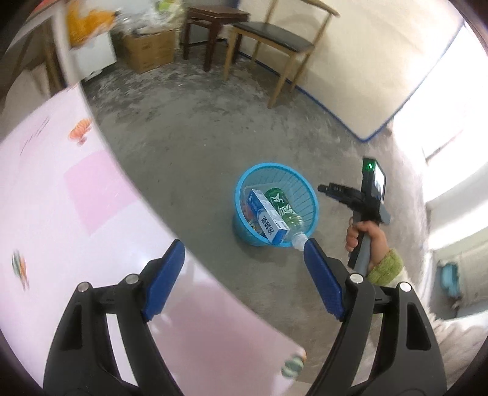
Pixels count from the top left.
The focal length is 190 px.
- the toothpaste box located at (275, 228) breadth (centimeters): 6
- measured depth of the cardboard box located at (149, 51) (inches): 32
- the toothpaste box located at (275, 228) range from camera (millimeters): 439
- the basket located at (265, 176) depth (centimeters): 59
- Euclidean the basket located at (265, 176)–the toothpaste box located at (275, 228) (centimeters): 20
